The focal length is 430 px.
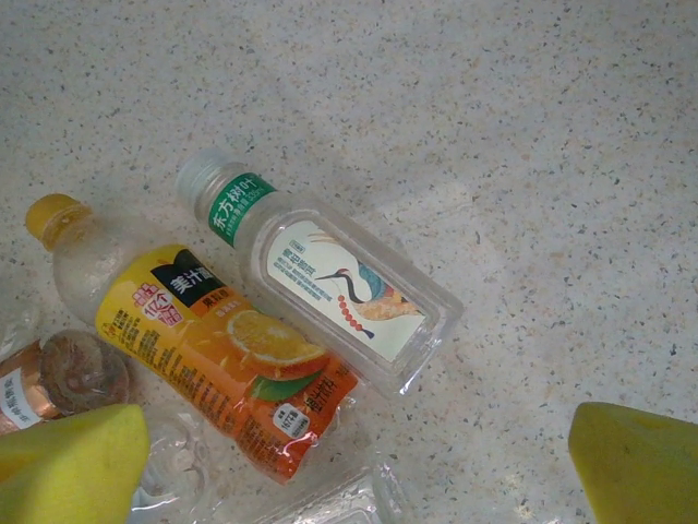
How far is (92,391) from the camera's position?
8.77 inches

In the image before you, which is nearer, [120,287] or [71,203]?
[120,287]

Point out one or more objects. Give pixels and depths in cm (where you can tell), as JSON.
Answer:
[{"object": "clear green-necked bottle", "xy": [326, 278]}, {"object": "orange-juice bottle", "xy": [213, 344], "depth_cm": 19.6}, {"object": "copper-coloured bottle", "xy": [49, 376], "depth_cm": 20.4}]

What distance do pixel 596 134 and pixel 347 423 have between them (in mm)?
222

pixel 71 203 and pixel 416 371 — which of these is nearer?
pixel 416 371

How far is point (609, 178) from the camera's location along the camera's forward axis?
246 millimetres

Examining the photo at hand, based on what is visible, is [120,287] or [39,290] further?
[39,290]

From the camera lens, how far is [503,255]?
0.245 meters

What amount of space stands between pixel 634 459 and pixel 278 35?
0.982 feet

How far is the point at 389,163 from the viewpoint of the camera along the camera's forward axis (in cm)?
26.2

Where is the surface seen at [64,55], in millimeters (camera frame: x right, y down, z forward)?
(-204, -151, 302)

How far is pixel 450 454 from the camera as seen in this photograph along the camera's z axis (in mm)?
232

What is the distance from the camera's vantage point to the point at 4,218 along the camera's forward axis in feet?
0.938

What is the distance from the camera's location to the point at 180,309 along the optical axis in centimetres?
20.1

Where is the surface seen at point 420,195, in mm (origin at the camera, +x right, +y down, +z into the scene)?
(42, -42, 256)

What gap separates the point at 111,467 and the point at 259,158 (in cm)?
22.0

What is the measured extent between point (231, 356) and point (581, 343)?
0.185m

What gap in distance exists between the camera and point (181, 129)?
282 mm
